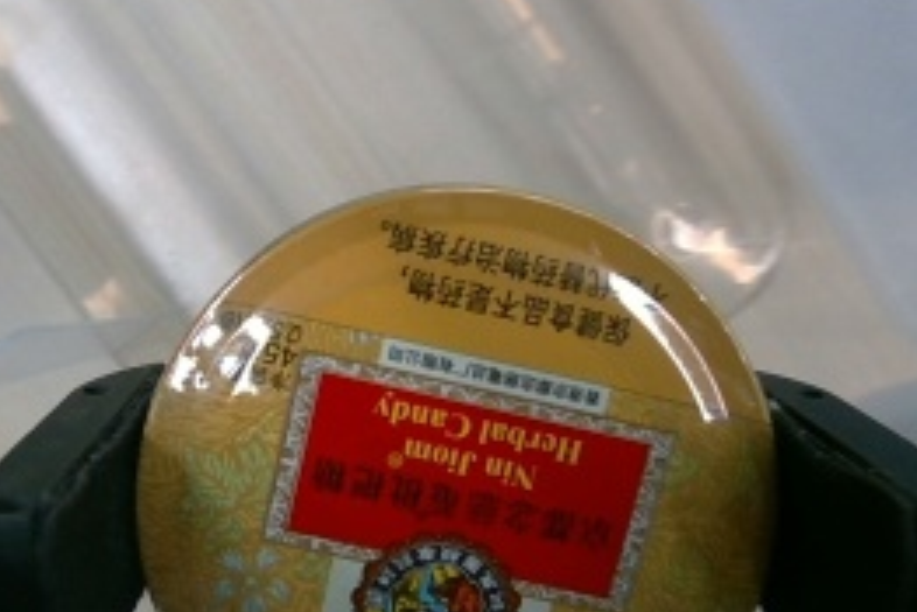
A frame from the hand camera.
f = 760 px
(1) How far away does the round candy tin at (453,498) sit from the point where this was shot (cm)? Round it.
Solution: 7 cm.
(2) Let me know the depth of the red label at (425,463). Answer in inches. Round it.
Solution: 3 in.
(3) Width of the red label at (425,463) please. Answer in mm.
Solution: 12 mm.
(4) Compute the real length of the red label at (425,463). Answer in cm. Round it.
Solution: 3 cm.
